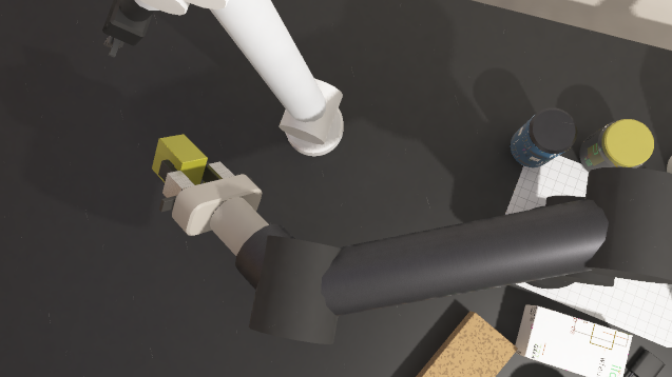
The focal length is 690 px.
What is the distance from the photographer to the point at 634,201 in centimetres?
67.8

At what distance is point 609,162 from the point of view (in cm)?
100.3

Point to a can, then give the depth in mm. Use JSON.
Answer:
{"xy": [543, 137], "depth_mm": 974}

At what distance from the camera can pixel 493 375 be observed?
39.65 inches

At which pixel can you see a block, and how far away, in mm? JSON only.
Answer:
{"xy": [180, 157], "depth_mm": 839}

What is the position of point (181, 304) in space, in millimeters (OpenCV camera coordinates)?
(-240, 181, 1072)

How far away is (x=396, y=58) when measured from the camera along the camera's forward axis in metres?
1.122

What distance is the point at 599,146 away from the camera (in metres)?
1.006

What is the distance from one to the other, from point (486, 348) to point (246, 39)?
0.589 m

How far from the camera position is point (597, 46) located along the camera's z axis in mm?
1119

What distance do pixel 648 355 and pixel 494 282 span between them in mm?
457

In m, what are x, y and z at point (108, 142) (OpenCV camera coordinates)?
(-0.372, -0.075, 1.110)

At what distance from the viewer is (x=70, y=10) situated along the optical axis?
114.4 centimetres

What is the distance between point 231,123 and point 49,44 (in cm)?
34.4

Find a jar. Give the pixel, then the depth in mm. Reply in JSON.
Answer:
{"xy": [617, 145], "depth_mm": 987}

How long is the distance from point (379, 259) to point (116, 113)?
1.973ft

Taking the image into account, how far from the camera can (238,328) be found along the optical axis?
3.496 ft
